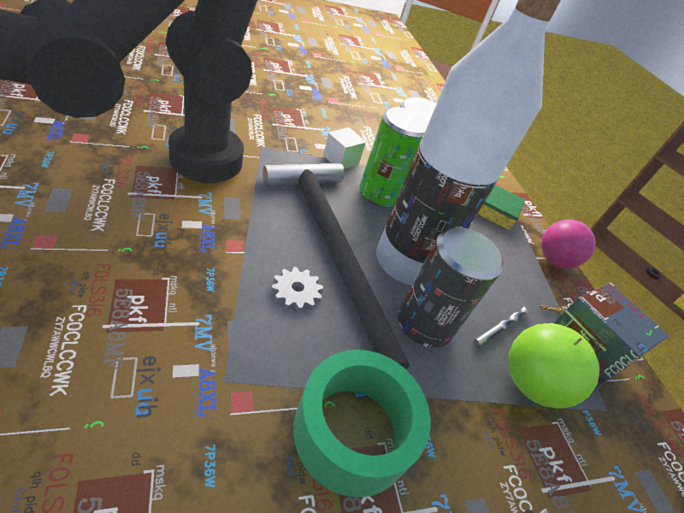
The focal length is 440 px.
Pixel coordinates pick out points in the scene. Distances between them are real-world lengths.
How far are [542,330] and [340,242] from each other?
9.17 inches

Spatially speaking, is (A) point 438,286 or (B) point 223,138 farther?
(B) point 223,138

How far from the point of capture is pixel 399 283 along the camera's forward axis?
1.739 feet

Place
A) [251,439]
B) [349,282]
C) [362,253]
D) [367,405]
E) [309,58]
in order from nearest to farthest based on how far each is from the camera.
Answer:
[251,439] → [367,405] → [349,282] → [362,253] → [309,58]

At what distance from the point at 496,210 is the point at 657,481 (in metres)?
0.369

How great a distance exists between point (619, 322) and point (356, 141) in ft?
1.332

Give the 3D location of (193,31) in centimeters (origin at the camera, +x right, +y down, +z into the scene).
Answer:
(-15.7, -23.9, 46.8)

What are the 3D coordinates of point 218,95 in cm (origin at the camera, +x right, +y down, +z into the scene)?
(-13.9, -18.1, 49.7)

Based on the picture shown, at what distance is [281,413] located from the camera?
388 mm

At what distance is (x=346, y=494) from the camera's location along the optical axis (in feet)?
1.154

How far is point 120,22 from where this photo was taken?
380mm

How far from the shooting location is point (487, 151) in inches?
15.72

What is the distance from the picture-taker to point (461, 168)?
0.414 meters

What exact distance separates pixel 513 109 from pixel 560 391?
0.848ft

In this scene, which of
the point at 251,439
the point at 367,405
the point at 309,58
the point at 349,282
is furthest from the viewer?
the point at 309,58

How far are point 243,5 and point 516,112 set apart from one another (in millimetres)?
294

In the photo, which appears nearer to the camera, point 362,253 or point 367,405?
point 367,405

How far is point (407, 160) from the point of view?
1.857 feet

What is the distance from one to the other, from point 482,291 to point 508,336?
13.6 centimetres

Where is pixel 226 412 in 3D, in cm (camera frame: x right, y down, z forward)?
(-9.9, 13.3, 37.7)

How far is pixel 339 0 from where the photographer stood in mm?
1207

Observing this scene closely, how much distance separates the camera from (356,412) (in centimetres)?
40.5

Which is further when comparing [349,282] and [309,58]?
[309,58]
